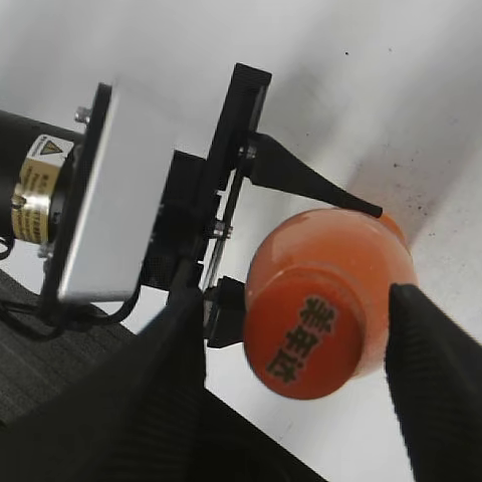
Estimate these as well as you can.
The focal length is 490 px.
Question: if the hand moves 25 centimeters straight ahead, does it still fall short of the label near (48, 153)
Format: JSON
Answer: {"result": false}

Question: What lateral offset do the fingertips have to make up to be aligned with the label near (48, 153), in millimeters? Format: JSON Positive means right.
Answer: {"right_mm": -106}

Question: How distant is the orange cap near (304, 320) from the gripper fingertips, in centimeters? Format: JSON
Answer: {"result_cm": 0.7}

